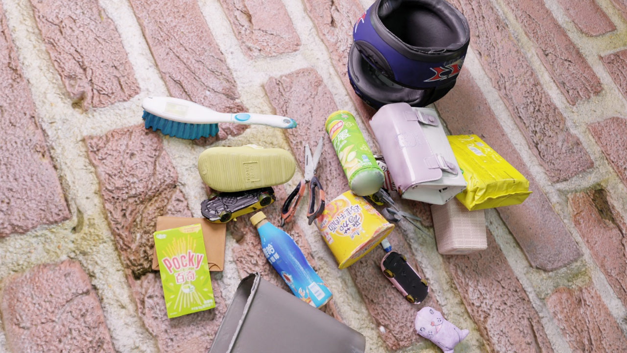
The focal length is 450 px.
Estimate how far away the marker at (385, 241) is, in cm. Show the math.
Edge pixels: (373, 194), (391, 250)
Physical size parallel to the image plane ~ 12.8 cm
Size in pixels = sqrt((391 - 373)**2 + (250 - 194)**2) = 59 px
Depth = focal length * physical size / size in pixels = 450 * 12.8 / 59 = 97.6 cm
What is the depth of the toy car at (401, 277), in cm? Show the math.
Edge pixels: (384, 255), (424, 299)
Physical size parallel to the image plane ~ 12.3 cm
Size in pixels = sqrt((424 - 384)**2 + (299 - 255)**2) = 59 px
Depth = focal length * physical size / size in pixels = 450 * 12.3 / 59 = 93.8 cm
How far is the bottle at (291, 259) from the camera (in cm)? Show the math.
Edge pixels: (253, 214), (323, 306)
Physical size parallel to the image plane ~ 22.3 cm
Size in pixels = sqrt((323 - 253)**2 + (306 - 214)**2) = 116 px
Depth = focal length * physical size / size in pixels = 450 * 22.3 / 116 = 86.5 cm
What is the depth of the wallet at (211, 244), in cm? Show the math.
Edge pixels: (153, 252), (224, 252)
Physical size parallel to the image plane ~ 13.6 cm
Size in pixels = 224 - 153 = 71 px
Depth = focal length * physical size / size in pixels = 450 * 13.6 / 71 = 86.2 cm
